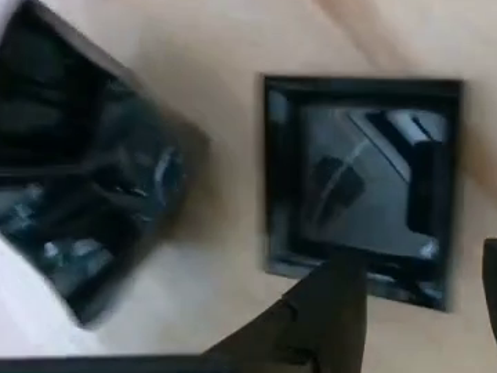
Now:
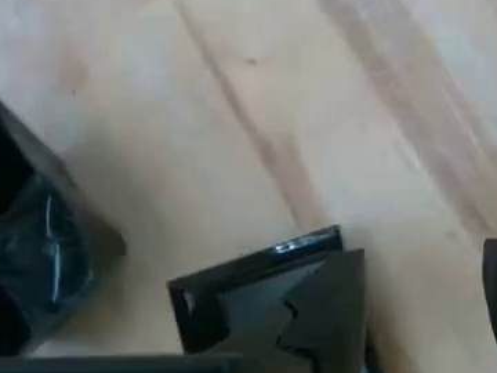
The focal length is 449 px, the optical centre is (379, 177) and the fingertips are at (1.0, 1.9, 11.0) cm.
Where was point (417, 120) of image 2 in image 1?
out of view
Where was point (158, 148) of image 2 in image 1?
[215, 28]
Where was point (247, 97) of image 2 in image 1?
out of view
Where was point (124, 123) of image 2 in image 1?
[176, 10]
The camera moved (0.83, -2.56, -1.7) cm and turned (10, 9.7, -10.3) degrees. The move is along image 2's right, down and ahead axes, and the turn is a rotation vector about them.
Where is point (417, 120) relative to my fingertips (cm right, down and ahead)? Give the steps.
Match in image 1: out of view, so can't triangulate
Depth by eye ≈ 14.3 cm
Right of the camera = (x - centre x) × depth / focal length = (417 - 379) × 14.3 / 449 = 1.2 cm
Down from the camera = (y - centre y) × depth / focal length = (120 - 177) × 14.3 / 449 = -1.8 cm
Offset = (right, down, depth) - fingertips = (1.2, -1.8, 14.3) - (1.0, 1.9, 11.0) = (0.2, -3.7, 3.3) cm
Between the fingers? no
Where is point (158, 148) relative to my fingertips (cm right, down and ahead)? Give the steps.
Match in image 1: (215, 28)
Lens distortion: small
With the camera's turn undone = (215, 28) rotated by (-10, -9.7, 10.3) degrees = (157, 69)
Disparity in y = 69 - 148 = -79 px
Pixels from centre = 69 - 177 = -108 px
Depth = (focal length × move down - pixels from centre × move ahead) / disparity = (449 × (-2.56) - (-108) × (-1.7)) / (-79) = (-1149.44 - 183.6) / (-79) = -1333.04 / (-79) = 16.9 cm
Right of the camera = (x - centre x) × depth / focal length = (158 - 379) × 16.9 / 449 = -8.3 cm
Down from the camera = (y - centre y) × depth / focal length = (148 - 177) × 16.9 / 449 = -1.1 cm
Offset = (right, down, depth) - fingertips = (-8.3, -1.1, 16.9) - (1.0, 1.9, 11.0) = (-9.3, -3.0, 5.9) cm
Between the fingers? no
